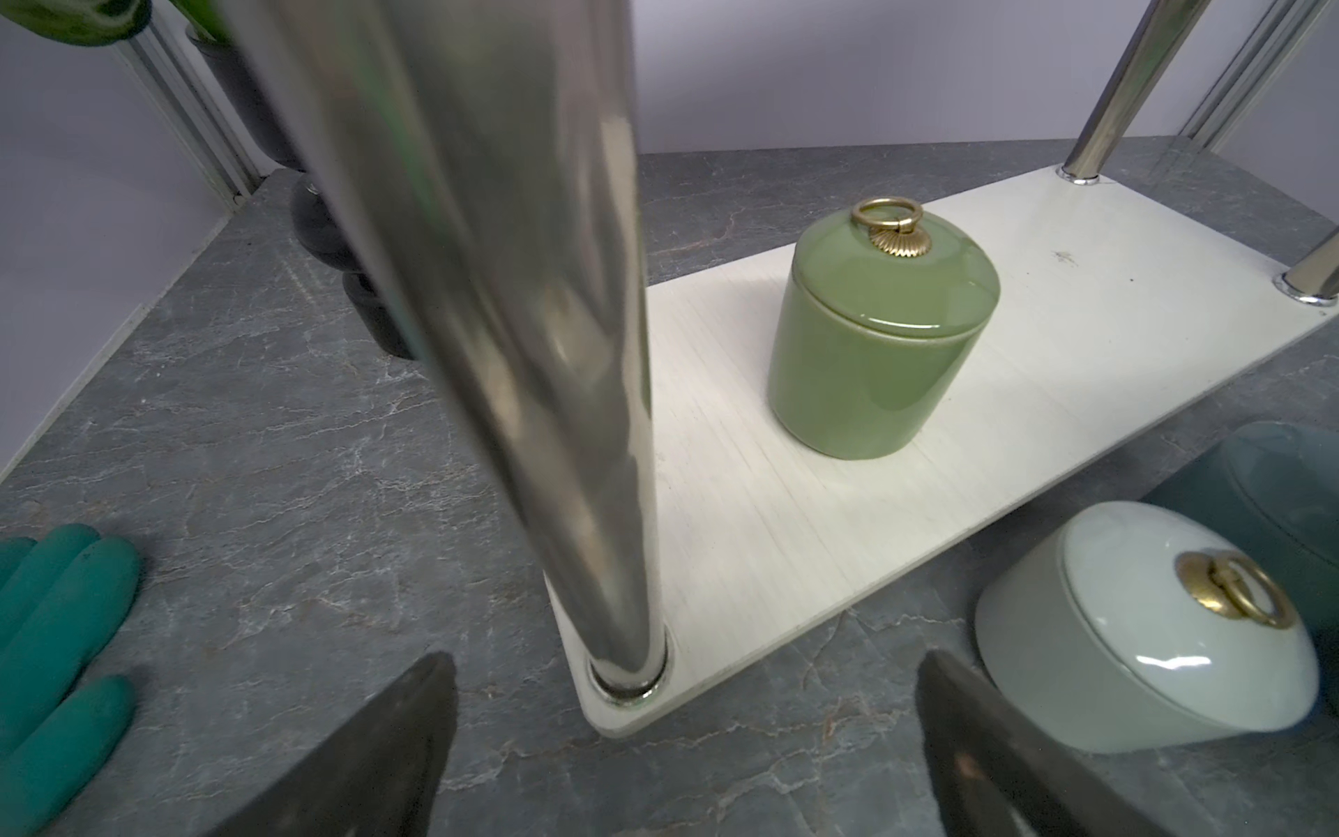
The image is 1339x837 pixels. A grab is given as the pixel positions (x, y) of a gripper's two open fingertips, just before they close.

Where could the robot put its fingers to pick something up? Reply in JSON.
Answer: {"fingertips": [[769, 297], [1001, 330]]}

